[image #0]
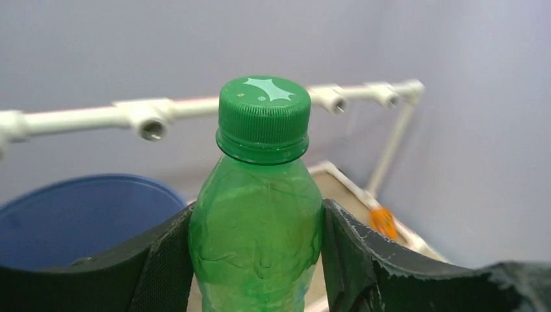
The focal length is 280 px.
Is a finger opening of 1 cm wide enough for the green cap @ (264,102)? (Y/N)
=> N
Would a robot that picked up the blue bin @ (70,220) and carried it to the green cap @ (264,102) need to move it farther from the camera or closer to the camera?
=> closer
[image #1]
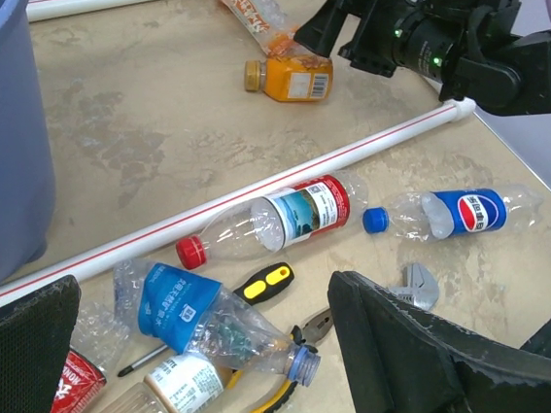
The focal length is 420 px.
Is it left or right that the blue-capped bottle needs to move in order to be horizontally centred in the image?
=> right
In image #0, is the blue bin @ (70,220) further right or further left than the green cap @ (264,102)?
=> left
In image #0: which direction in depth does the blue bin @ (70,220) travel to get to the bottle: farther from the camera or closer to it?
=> closer
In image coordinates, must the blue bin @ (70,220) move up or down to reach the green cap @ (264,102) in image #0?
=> up
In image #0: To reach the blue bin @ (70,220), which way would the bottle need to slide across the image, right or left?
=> left
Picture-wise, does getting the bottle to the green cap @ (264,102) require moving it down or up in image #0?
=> up
